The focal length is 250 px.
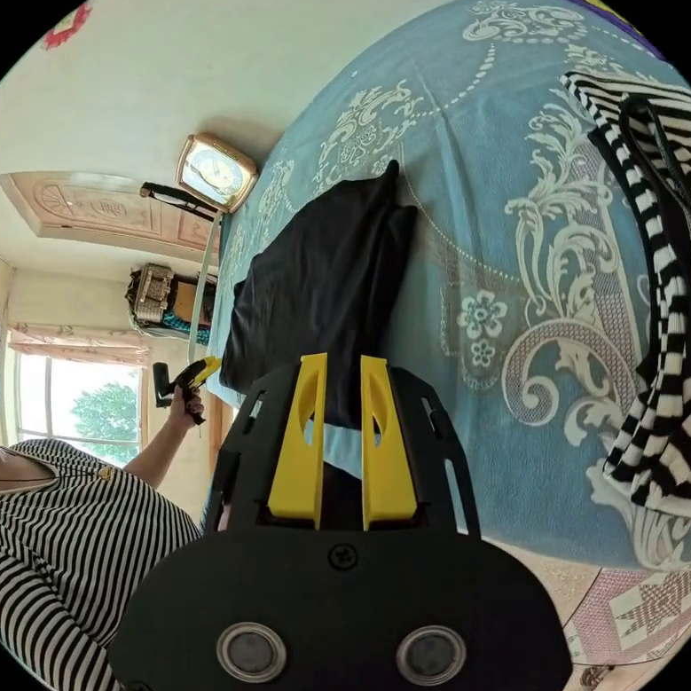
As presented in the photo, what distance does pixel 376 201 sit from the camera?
286 millimetres

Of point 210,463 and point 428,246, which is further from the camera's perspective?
point 210,463

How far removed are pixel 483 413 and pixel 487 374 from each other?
31mm

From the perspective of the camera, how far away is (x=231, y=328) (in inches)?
30.78

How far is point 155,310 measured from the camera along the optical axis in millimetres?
2160

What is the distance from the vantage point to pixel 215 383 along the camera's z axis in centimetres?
93.9

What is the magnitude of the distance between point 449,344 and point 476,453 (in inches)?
3.80

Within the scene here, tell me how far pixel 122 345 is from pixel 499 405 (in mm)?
3775

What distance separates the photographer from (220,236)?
4.175 feet

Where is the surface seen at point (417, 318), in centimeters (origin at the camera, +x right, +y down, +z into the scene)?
(7.3, -2.8, 24.5)

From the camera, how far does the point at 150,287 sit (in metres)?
2.093

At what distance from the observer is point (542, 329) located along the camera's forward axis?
0.152 m

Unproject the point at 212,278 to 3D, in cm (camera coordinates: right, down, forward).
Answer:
(-147.6, -77.3, 249.7)

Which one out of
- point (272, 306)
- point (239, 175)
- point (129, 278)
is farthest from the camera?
point (129, 278)

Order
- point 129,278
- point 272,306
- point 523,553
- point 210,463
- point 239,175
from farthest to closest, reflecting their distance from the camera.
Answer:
point 210,463
point 129,278
point 239,175
point 272,306
point 523,553

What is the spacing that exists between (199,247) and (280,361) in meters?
2.352

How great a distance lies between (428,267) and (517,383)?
144 mm

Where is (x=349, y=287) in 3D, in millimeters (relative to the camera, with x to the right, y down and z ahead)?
(5, -74, 313)

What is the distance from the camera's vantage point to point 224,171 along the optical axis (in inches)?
38.20

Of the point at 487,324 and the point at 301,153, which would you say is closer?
the point at 487,324

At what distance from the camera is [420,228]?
260 mm

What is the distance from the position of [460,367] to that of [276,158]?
1.061 meters

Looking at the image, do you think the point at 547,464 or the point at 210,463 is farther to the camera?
the point at 210,463
